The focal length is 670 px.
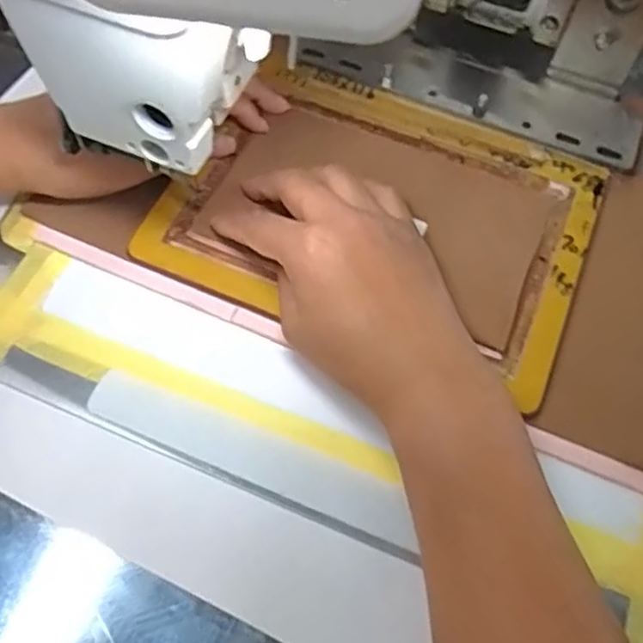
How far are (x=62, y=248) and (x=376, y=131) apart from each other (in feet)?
0.652

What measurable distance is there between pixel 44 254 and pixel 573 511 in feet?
0.986

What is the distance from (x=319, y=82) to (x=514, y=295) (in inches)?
7.12

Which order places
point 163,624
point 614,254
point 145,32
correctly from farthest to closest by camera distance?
1. point 614,254
2. point 163,624
3. point 145,32

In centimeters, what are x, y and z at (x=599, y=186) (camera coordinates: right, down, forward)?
(16.3, -7.9, 39.6)

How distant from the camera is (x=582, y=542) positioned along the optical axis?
304 mm

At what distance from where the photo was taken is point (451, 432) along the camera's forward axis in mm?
271

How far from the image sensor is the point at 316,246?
0.306 m

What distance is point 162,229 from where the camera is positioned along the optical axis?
371 mm

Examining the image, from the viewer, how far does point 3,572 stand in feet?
0.962

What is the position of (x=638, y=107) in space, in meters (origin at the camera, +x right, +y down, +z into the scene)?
(0.194, -0.131, 0.413)

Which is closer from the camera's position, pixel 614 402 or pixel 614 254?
pixel 614 402

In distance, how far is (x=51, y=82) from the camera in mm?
281

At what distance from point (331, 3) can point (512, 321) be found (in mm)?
221

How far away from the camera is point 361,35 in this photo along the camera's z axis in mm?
180

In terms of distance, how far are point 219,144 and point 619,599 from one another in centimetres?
30.6

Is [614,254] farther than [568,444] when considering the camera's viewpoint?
Yes

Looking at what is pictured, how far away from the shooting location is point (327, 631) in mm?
288

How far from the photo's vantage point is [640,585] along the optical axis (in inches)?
11.76

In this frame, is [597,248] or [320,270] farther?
[597,248]

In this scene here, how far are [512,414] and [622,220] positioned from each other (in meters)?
0.179

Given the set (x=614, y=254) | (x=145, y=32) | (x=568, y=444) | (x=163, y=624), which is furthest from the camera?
(x=614, y=254)

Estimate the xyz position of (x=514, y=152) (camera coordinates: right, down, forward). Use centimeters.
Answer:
(11.5, -10.1, 40.4)
